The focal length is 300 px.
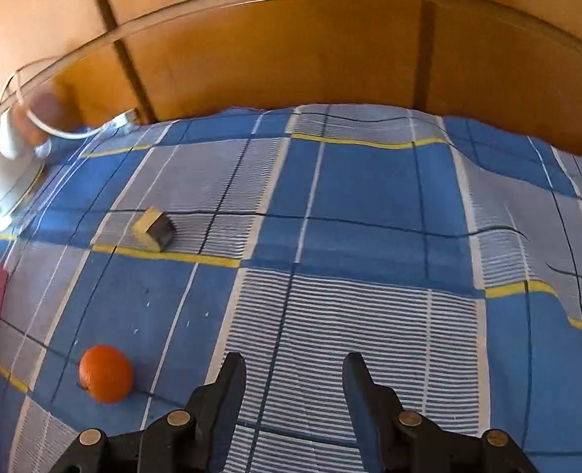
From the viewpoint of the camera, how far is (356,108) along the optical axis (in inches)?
13.30

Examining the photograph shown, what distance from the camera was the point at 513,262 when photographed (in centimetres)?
17.0

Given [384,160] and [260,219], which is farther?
[384,160]

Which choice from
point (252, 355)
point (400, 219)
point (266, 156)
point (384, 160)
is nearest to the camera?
point (252, 355)

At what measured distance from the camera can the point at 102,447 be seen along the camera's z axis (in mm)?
51

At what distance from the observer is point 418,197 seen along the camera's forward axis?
0.242 m

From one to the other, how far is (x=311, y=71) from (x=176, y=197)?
0.222 m

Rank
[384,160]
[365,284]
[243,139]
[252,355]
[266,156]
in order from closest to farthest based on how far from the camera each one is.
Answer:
[252,355] < [365,284] < [384,160] < [266,156] < [243,139]

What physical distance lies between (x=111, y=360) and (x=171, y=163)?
0.751 ft

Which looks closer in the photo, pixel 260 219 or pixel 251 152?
pixel 260 219

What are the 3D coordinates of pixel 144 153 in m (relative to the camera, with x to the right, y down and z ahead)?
(-0.185, -0.111, 0.345)

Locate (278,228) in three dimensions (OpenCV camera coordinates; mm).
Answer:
(-9, -6, 238)

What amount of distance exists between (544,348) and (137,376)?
0.275 m

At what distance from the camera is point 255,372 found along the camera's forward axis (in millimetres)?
171

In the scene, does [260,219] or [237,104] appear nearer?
[260,219]

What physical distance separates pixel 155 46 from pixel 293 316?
0.387 meters

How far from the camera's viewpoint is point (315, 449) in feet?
0.450

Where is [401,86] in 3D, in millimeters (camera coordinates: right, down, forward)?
(134, -191, 325)

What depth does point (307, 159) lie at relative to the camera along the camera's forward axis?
286mm

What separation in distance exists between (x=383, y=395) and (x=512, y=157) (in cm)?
32.5

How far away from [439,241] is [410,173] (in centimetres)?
7.8

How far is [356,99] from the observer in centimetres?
35.5

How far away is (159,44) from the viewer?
1.047 feet
